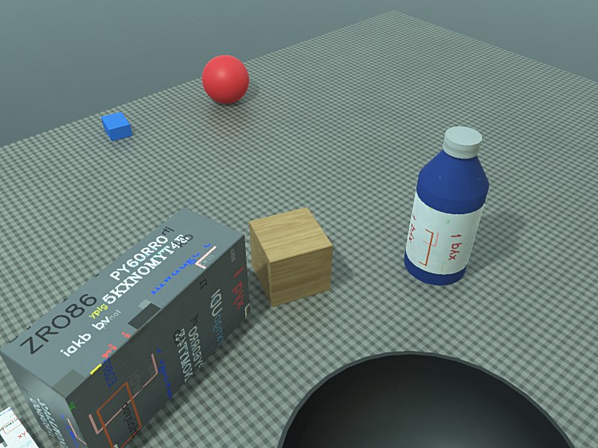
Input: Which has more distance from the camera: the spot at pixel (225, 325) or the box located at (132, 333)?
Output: the spot at pixel (225, 325)
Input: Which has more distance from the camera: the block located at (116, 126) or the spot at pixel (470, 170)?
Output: the block located at (116, 126)
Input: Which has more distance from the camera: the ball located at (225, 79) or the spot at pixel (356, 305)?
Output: the ball located at (225, 79)
